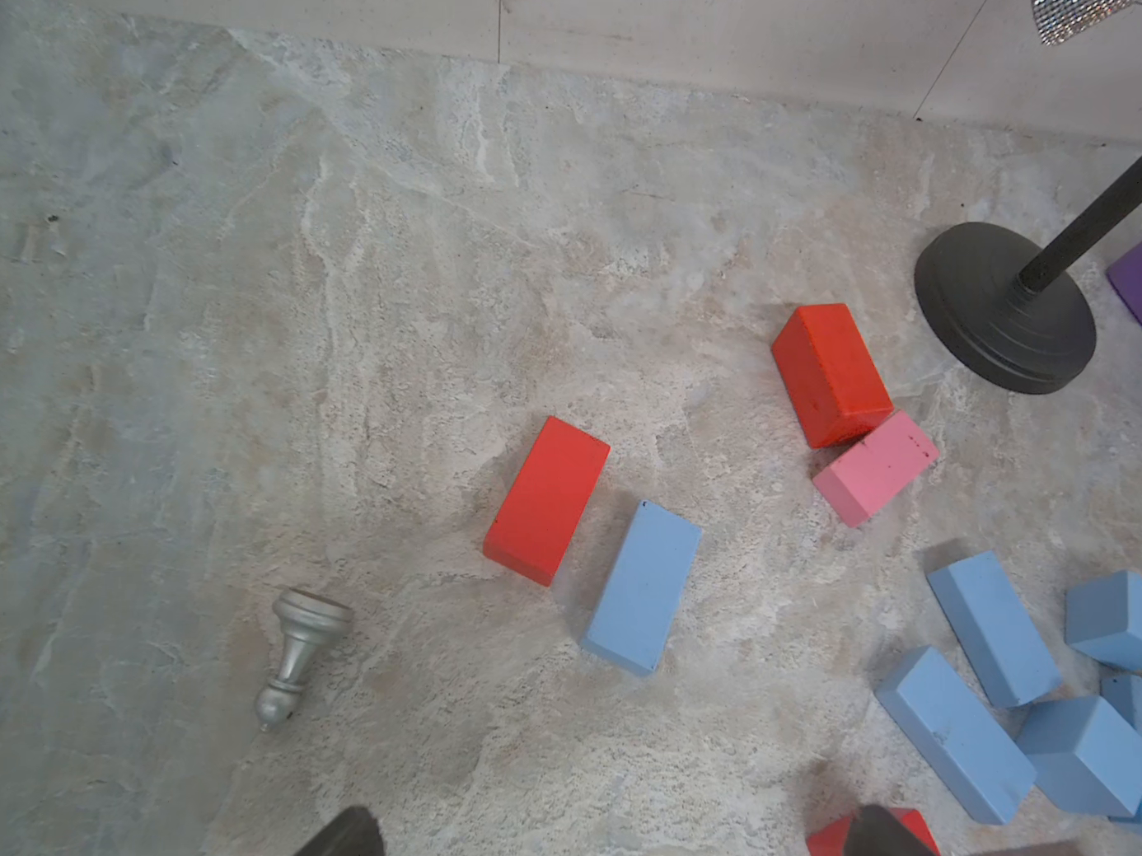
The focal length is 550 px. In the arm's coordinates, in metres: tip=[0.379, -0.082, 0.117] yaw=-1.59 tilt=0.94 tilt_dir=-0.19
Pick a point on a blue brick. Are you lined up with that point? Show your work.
Blue brick: at (938, 711)
Spot straight below the gripper: (550, 809)
Offset right in the image ≈ 0.146 m
Offset up in the image ≈ 0.030 m
Image right, in the arm's axes = (cos(yaw), sin(yaw)) = (cos(-1.59), sin(-1.59)) = (-0.019, -1.000)
Image up, in the arm's axes = (-sin(yaw), cos(yaw)) = (1.000, -0.019)
Move = offset right × image right + offset up × image up = 0.146 × (-0.019, -1.000) + 0.030 × (1.000, -0.019) = (0.027, -0.147) m
Goal = tip + move = (0.379, -0.082) + (0.027, -0.147) = (0.406, -0.229) m
Distance to move = √(0.027² + (-0.147)²) = 0.149 m
Lined up (within 0.02 m)? 0.149 ≥ 0.02, so no
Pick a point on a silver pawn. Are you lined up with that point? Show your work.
Silver pawn: at (318, 619)
Spot straight below the gripper: (550, 809)
Offset right in the image ≈ -0.077 m
Offset up in the image ≈ 0.051 m
Image right, in the arm's axes = (cos(yaw), sin(yaw)) = (cos(-1.59), sin(-1.59)) = (-0.019, -1.000)
Image up, in the arm's axes = (-sin(yaw), cos(yaw)) = (1.000, -0.019)
Move = offset right × image right + offset up × image up = -0.077 × (-0.019, -1.000) + 0.051 × (1.000, -0.019) = (0.052, 0.076) m
Goal = tip + move = (0.379, -0.082) + (0.052, 0.076) = (0.431, -0.006) m
Distance to move = √(0.052² + 0.076²) = 0.092 m
Lined up (within 0.02 m)? 0.092 ≥ 0.02, so no
